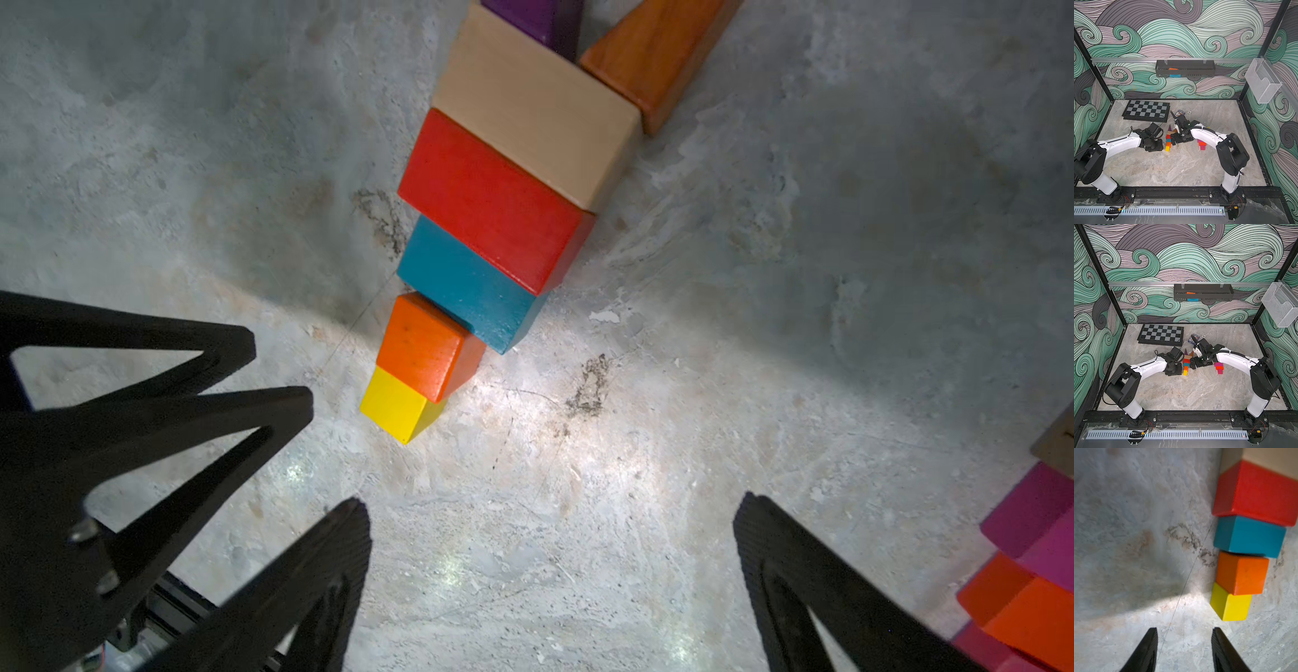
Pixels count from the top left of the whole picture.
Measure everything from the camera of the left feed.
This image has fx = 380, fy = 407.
Question for the scene: gripper goes 10 centimetres ahead in its facing direction — is the brown wedge near (656, 52) still beyond it? Yes or no? No.
Should the TCP slide left or right to align with the brown wedge near (656, 52)? Tell me briefly. Right, as far as I can tell.
Please tell me how far I should go up or down in the end effector's frame to center on the brown wedge near (656, 52). Give it in centimetres. Answer in a sentence. That's 10.6 centimetres up, gripper frame.
